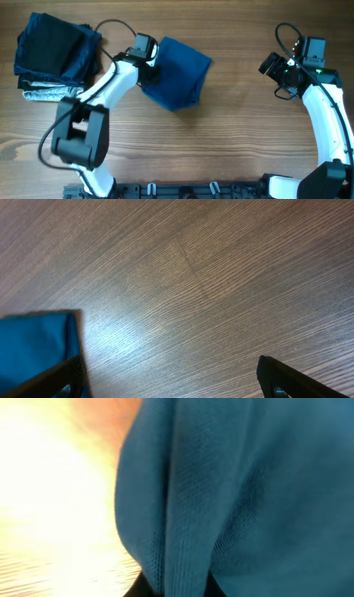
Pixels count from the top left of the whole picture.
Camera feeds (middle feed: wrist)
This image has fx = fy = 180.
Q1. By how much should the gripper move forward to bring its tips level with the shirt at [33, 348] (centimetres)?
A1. 18.2 cm from the fingertips.

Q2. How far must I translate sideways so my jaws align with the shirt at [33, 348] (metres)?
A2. Approximately 0.260 m to the left.

